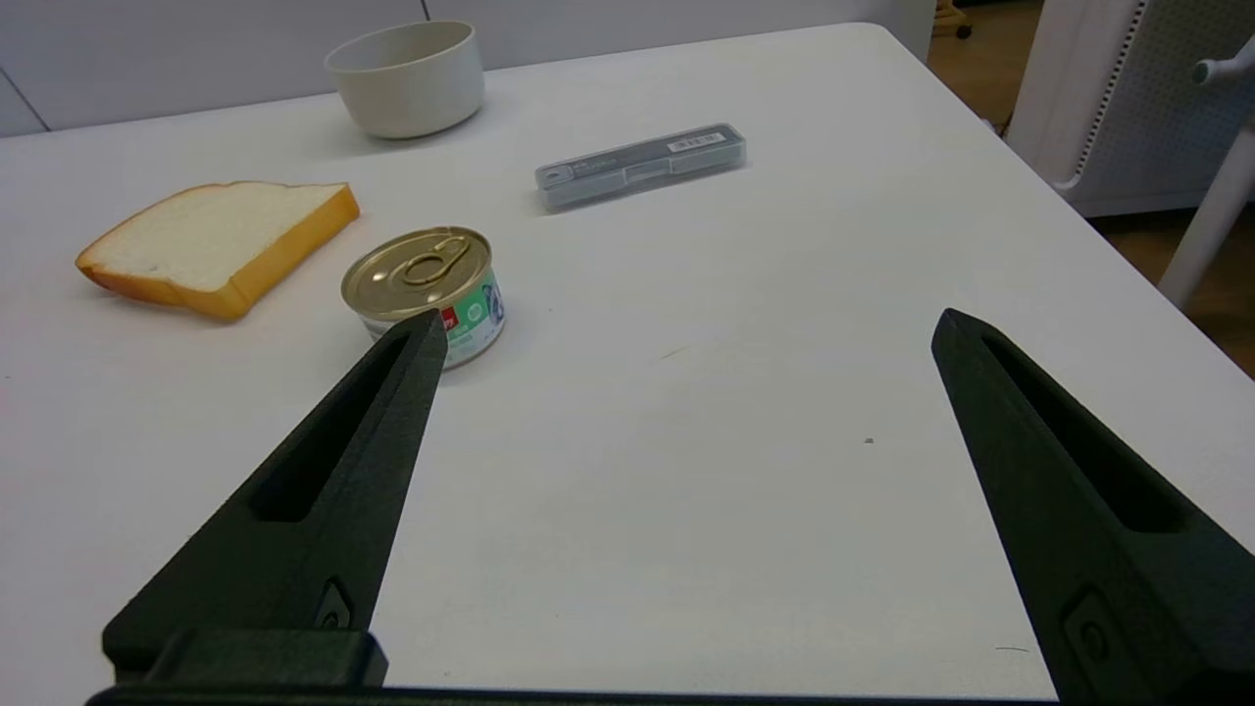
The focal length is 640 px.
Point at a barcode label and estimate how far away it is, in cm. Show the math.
Pixel: (712, 138)
Edge pixels: (667, 148), (724, 135)
Span in the image = √((724 − 667)² + (148 − 135)²) = 58 px
True span ≈ 3.6 cm
Depth = focal length × true span ÷ span in the image = 640 × 3.6 ÷ 58 = 39.7 cm
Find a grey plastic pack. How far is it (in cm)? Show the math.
Pixel: (633, 168)
Edge pixels: (540, 190), (745, 141)
Span in the image = √((745 − 540)² + (190 − 141)²) = 211 px
True span ≈ 12.5 cm
Depth = focal length × true span ÷ span in the image = 640 × 12.5 ÷ 211 = 37.9 cm
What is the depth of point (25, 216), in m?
0.484
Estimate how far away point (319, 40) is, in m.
0.570
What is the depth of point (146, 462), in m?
0.272
